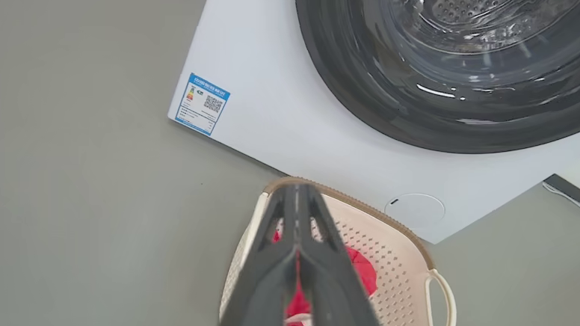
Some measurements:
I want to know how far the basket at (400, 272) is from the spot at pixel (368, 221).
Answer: 10.7 cm
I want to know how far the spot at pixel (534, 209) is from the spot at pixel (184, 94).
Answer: 122.9 cm
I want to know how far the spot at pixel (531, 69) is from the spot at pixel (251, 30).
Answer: 42.5 cm
